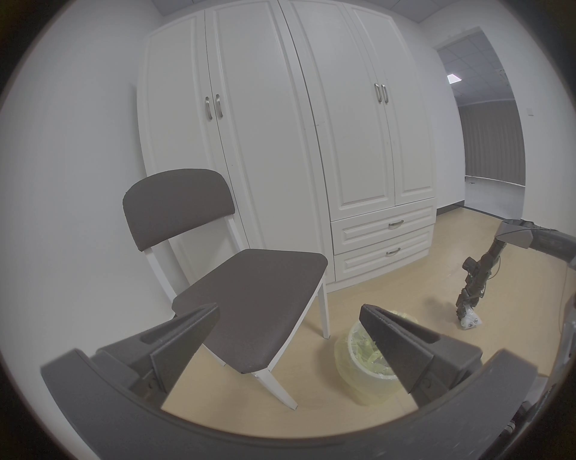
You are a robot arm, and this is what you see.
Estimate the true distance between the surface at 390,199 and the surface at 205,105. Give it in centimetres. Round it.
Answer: 99 cm
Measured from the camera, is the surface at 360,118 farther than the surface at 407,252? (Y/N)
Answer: N
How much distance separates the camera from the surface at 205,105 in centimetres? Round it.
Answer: 49 cm
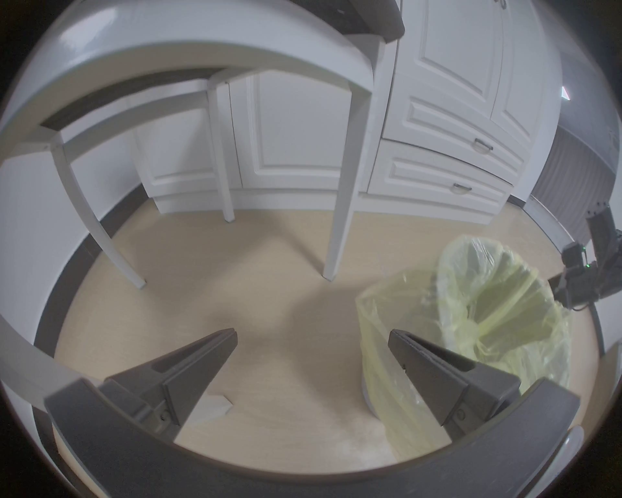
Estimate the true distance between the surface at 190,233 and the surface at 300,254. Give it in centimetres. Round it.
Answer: 36 cm
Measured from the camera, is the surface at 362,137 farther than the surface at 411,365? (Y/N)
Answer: Y
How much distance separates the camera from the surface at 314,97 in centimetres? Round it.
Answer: 32 cm
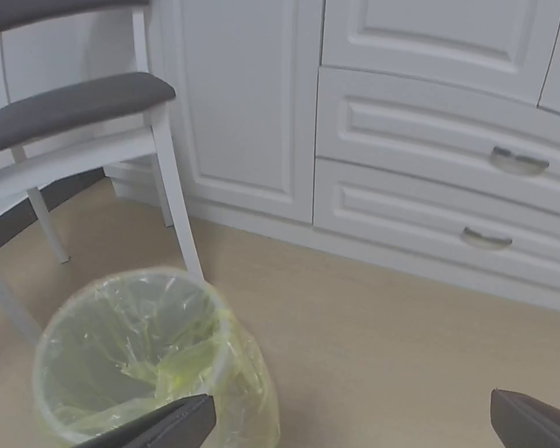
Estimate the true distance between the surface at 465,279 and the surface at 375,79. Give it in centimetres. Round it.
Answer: 49 cm
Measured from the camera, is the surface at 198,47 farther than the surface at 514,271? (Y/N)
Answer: Y
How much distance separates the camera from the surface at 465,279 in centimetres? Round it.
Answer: 61 cm
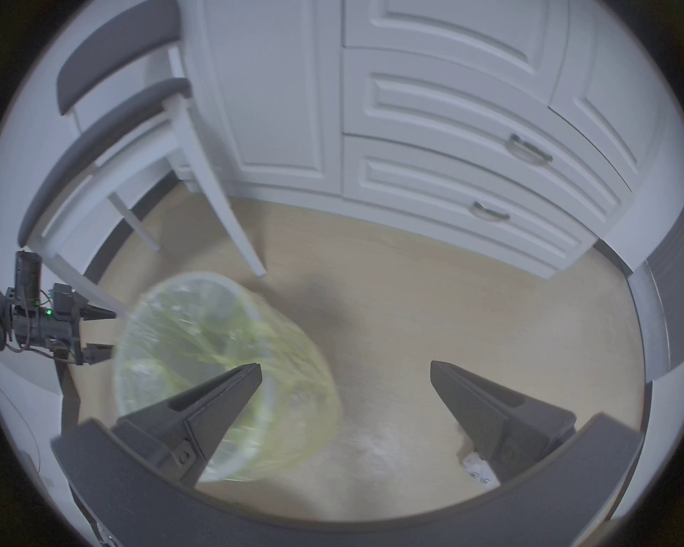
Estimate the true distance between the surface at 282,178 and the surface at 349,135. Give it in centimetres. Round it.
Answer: 25 cm
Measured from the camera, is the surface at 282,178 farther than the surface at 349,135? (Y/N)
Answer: Y
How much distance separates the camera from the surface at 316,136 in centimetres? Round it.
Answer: 38 cm
